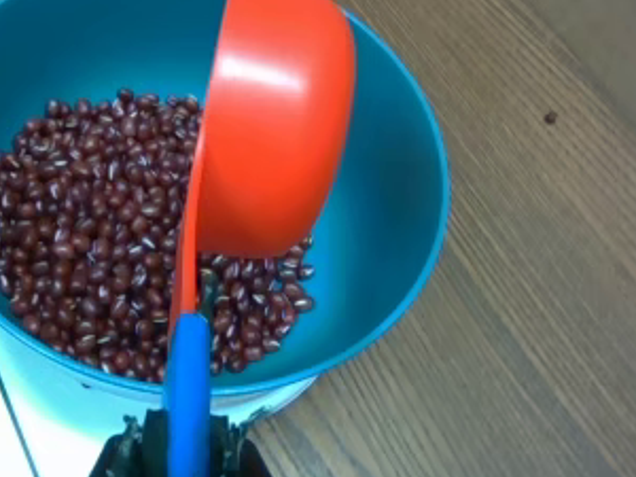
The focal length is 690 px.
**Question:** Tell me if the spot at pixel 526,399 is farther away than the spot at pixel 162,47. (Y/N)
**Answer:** Y

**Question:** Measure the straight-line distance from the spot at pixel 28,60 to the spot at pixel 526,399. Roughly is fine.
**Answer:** 0.26m

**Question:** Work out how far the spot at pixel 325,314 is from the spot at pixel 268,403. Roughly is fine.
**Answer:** 0.04m

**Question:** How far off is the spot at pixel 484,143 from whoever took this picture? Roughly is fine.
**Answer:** 0.40m

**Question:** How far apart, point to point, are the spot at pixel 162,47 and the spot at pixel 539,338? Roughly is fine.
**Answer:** 0.22m

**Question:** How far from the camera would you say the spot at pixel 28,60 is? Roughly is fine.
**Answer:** 0.24m

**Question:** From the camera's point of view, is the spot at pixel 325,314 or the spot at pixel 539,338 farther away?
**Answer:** The spot at pixel 539,338

